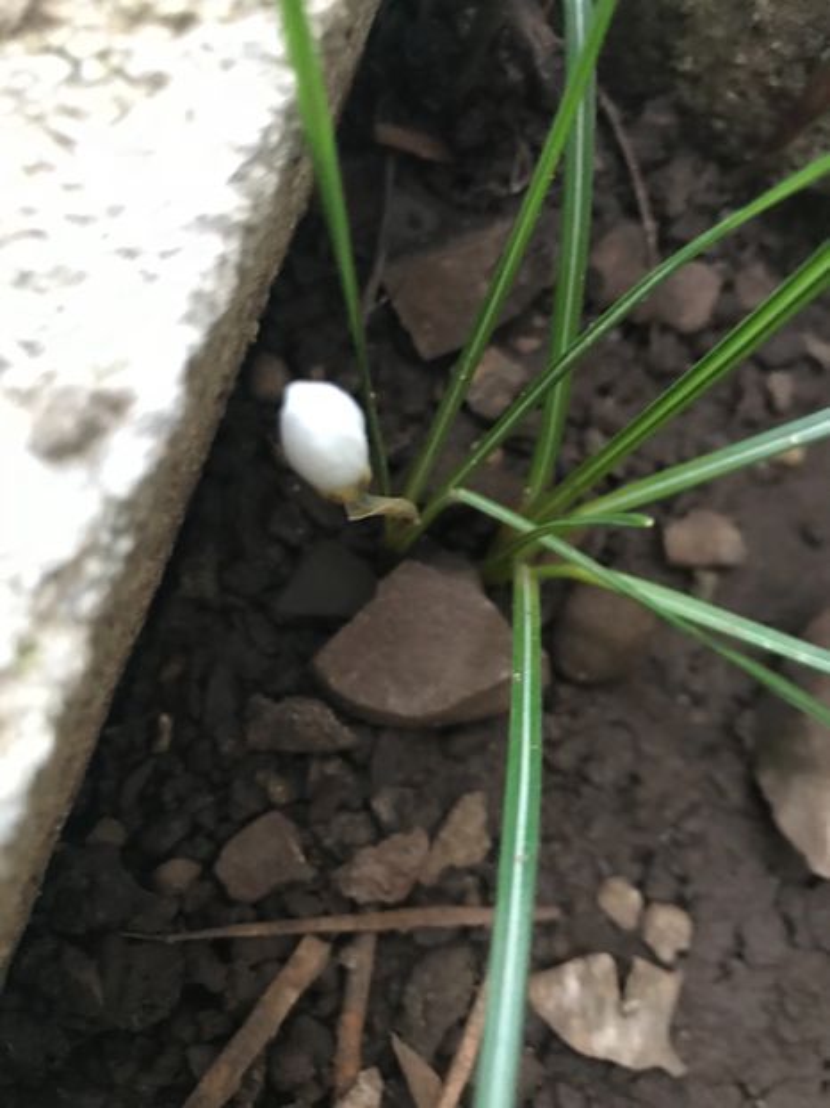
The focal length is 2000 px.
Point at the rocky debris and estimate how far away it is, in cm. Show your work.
Position in the image: (421, 652)
Endpoints: (316, 670), (510, 638)
Apparent span = sqrt((510 - 316)^2 + (670 - 638)^2) = 197 px
True span: about 3.8 cm
Depth = focal length * true span / apparent span = 2000 * 3.8 / 197 = 38.6 cm
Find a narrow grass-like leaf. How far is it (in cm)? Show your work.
Position in the image: (574, 526)
Endpoints: (499, 551), (649, 515)
Apparent span = sqrt((649 - 499)^2 + (551 - 515)^2) = 154 px
True span: about 2.8 cm
Depth = focal length * true span / apparent span = 2000 * 2.8 / 154 = 36.4 cm
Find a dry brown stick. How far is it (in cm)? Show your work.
Position in the image: (349, 923)
Endpoints: (129, 937), (560, 912)
Apparent span = sqrt((560 - 129)^2 + (937 - 912)^2) = 432 px
True span: about 8.4 cm
Depth = focal length * true span / apparent span = 2000 * 8.4 / 432 = 38.9 cm
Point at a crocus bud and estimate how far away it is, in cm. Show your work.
Position in the image: (325, 439)
Endpoints: (300, 382), (353, 499)
Apparent span = sqrt((353 - 300)^2 + (499 - 382)^2) = 128 px
True span: about 2.2 cm
Depth = focal length * true span / apparent span = 2000 * 2.2 / 128 = 34.4 cm
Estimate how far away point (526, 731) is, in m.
0.334
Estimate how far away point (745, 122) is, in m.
0.426
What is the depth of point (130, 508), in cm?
29.2
